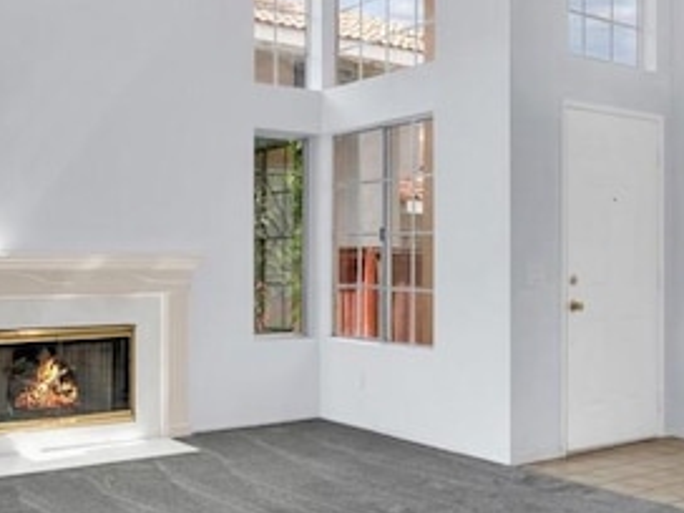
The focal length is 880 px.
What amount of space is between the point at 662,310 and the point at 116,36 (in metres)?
4.02

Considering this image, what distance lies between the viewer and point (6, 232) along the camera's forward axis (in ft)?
17.1

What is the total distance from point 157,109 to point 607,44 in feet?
9.76

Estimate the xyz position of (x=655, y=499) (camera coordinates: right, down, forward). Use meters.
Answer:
(1.55, 1.21, 4.44)

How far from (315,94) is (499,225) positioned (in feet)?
6.82

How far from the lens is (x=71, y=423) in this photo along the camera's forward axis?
17.8 feet

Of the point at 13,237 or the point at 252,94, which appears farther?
the point at 252,94

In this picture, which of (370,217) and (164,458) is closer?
(164,458)

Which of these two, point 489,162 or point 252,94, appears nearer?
point 489,162

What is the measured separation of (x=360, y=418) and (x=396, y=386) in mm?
439

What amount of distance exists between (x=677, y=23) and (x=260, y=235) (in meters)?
3.17

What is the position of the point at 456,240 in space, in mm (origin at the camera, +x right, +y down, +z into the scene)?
(694, -96, 5473)

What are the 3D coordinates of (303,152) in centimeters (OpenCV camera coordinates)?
(-31, -79, 671)

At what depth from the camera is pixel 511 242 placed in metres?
5.13

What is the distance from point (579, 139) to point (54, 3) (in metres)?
3.36

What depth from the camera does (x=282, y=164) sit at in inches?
262

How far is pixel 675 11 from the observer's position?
20.0ft

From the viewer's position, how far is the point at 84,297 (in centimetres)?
544

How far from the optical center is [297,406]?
21.0ft

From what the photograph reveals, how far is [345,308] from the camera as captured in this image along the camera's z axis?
6466 mm

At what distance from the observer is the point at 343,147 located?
658 cm
